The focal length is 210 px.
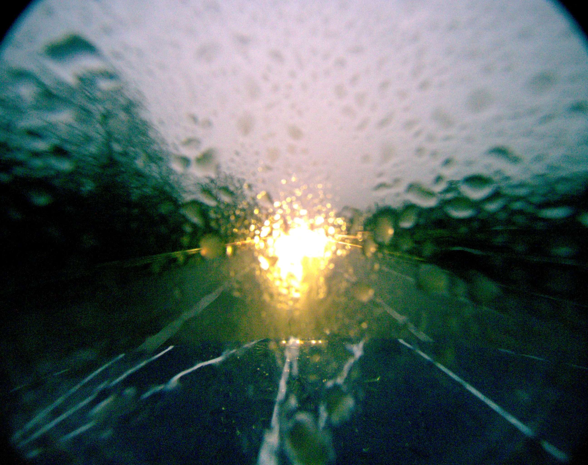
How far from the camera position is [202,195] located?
188 feet

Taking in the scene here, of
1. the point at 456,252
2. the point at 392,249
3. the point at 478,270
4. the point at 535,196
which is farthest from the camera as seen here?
the point at 535,196

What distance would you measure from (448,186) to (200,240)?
291 feet

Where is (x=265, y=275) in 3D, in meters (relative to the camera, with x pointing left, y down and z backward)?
(1.20, 1.62, -8.29)

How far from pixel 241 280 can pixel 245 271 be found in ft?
5.23

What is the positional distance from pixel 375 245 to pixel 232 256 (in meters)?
11.9

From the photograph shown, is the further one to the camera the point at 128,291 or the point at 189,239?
the point at 189,239

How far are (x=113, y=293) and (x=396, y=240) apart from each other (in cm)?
1549

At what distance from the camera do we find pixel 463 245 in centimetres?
876

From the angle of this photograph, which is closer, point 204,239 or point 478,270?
point 478,270

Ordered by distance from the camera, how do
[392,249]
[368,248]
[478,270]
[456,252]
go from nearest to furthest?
[478,270], [456,252], [392,249], [368,248]

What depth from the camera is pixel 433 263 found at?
9.18 metres

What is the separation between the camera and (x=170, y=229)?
16639mm

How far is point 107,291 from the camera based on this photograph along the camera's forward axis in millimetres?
6619

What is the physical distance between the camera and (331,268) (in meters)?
9.09

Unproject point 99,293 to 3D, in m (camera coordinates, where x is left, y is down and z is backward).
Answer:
(6.01, 1.80, -6.34)

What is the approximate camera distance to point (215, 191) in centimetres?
5739

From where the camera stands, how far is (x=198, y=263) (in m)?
12.4

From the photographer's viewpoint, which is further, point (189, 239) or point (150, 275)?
point (189, 239)

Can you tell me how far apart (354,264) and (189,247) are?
1607 cm

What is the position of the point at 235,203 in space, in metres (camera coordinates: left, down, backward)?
(18.62, -9.75, -64.85)

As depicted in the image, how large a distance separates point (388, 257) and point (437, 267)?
318 cm

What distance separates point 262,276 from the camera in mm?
8126
